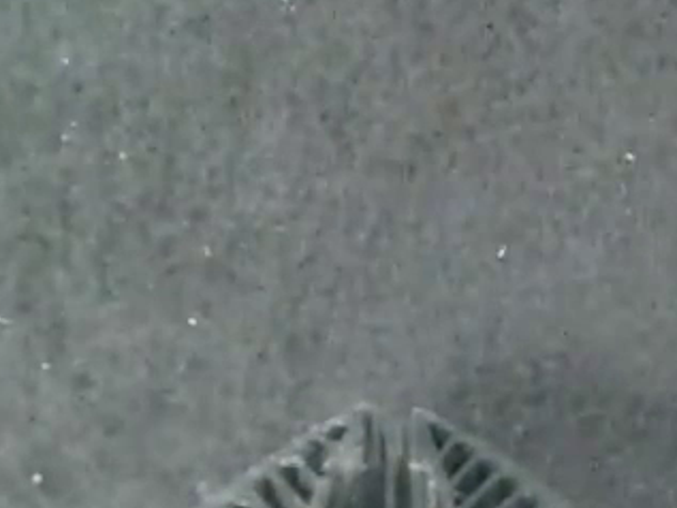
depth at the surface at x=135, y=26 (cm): 14.5
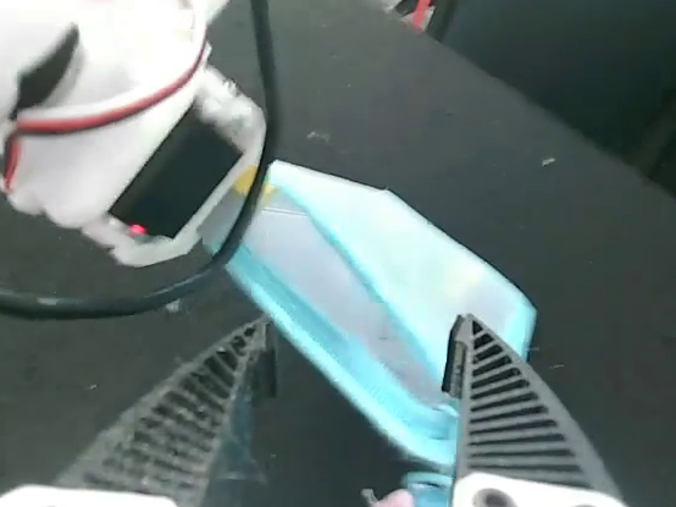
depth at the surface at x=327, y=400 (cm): 28.9
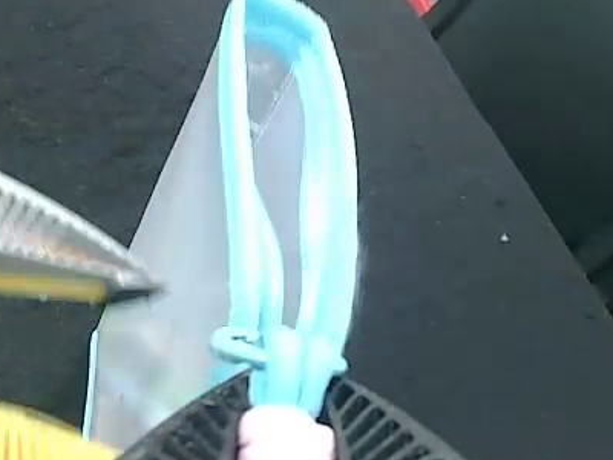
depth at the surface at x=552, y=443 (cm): 40.5
